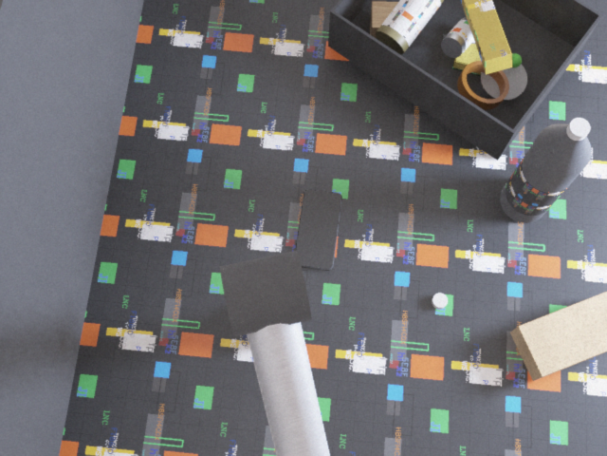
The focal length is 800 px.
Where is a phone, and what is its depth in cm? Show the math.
Pixel: (319, 229)
Edges: (312, 268), (323, 191)
Apparent size = √((323 − 312)² + (268 − 191)²) = 78 px
True size ≈ 14.7 cm
Distance = focal length × true size ÷ apparent size = 800 × 14.7 ÷ 78 = 150.8 cm
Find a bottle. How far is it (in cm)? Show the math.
Pixel: (457, 39)
Edges: (445, 54), (469, 28)
Apparent size = √((469 − 445)² + (54 − 28)²) = 35 px
True size ≈ 6.2 cm
Distance = focal length × true size ÷ apparent size = 800 × 6.2 ÷ 35 = 141.7 cm
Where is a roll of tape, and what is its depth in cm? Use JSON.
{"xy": [475, 100], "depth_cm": 145.4}
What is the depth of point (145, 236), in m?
1.445
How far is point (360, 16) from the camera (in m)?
1.589
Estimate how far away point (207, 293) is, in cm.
141.2
